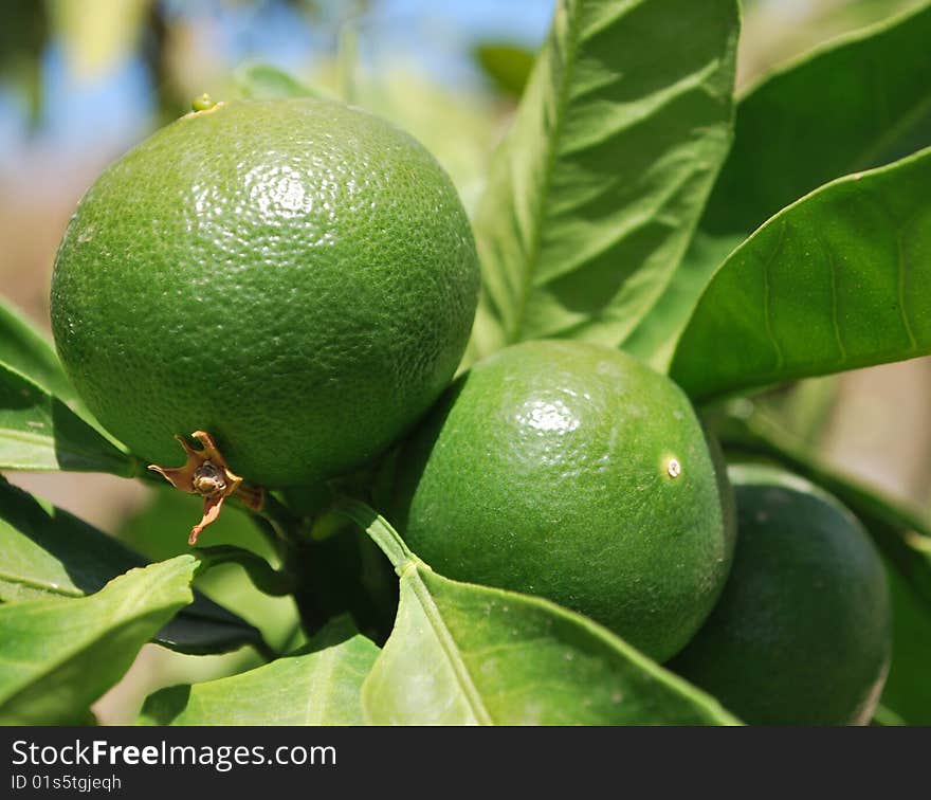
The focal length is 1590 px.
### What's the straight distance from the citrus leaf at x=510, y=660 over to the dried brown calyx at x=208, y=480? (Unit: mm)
47 millimeters

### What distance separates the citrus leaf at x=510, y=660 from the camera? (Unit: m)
0.188 meters

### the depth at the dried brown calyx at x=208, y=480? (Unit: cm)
20.6 centimeters

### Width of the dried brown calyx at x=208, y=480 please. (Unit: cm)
1.4 centimeters

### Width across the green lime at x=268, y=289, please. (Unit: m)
0.053 meters

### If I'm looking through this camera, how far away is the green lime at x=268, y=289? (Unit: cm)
19.6 centimeters

